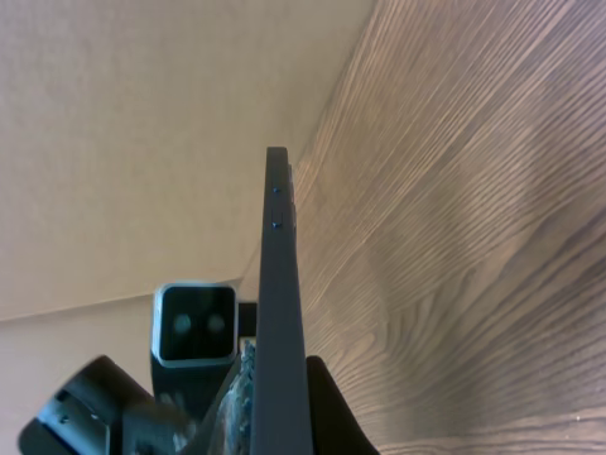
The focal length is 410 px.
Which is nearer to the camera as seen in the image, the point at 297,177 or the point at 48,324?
the point at 297,177

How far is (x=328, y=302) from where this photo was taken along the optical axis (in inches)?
22.53

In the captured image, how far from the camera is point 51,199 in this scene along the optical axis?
480mm

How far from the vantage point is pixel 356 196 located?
0.471m

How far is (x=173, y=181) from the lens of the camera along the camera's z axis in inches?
20.85

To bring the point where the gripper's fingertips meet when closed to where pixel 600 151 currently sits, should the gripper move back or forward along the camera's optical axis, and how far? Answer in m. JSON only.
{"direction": "forward", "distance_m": 0.150}

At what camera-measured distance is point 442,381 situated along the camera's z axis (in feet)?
1.303

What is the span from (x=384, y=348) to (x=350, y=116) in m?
0.265

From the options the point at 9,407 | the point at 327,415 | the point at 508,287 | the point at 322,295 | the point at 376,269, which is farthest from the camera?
the point at 9,407

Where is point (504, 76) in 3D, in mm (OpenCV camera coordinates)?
(141, -106, 289)

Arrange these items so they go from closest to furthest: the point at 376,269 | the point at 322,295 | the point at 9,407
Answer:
the point at 376,269 < the point at 322,295 < the point at 9,407

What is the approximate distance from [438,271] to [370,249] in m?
0.101

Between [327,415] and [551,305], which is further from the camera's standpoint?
[551,305]

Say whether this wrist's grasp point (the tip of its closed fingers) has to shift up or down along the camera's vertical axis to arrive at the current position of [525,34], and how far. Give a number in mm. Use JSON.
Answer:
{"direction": "up", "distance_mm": 161}

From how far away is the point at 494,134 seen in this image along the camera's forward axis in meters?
0.305

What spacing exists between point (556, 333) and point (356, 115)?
27.7 centimetres

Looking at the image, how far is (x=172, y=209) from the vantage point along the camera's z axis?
1.916ft

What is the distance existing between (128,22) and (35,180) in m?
0.225

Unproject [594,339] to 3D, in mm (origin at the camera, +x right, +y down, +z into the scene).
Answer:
(187, 72, 266)

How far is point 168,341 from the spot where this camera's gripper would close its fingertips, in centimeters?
13.5

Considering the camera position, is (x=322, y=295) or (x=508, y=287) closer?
(x=508, y=287)

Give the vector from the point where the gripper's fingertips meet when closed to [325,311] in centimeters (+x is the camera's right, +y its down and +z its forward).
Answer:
(3.4, 8.6, 49.3)

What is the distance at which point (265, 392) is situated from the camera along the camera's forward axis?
0.067 m

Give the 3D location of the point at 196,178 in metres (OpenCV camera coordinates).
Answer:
(-0.142, -0.065, 0.542)

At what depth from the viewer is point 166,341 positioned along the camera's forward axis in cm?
20.9

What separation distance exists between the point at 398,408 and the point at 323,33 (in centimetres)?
41.5

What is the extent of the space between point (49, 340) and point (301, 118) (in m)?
0.643
